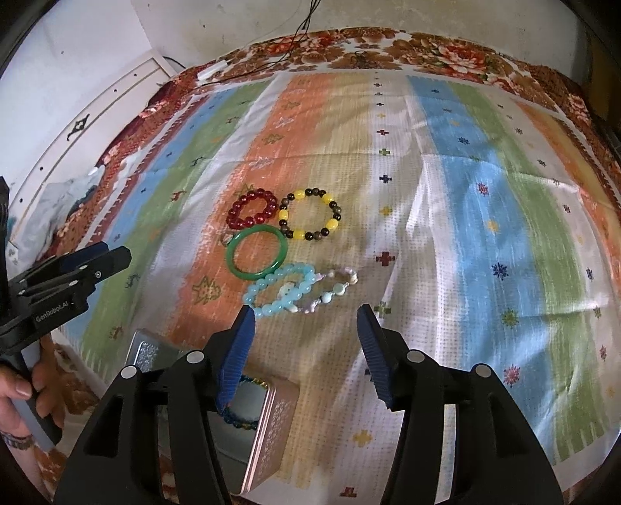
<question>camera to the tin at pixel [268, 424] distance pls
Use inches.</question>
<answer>around 4.7 inches</answer>
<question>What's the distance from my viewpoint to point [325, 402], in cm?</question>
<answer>around 16.9 centimetres</answer>
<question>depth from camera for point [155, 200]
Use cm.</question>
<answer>around 36.8 centimetres</answer>
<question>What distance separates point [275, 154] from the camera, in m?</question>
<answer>around 0.361 metres</answer>
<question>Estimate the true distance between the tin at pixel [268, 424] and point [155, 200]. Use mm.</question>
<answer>around 413 millimetres</answer>
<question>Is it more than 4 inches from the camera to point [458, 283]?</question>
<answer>yep</answer>
